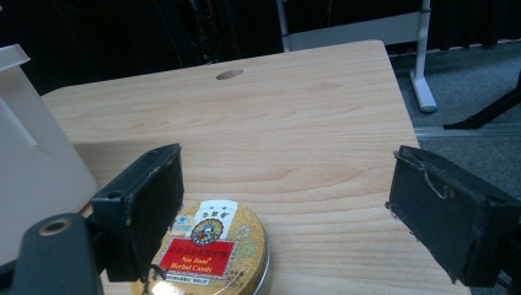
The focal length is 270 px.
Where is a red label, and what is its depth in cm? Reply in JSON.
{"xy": [188, 258], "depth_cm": 13.4}
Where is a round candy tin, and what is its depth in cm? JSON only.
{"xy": [210, 261], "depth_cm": 13.0}
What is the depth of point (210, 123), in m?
0.318
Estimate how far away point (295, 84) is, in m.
0.364
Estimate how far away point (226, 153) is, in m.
0.255
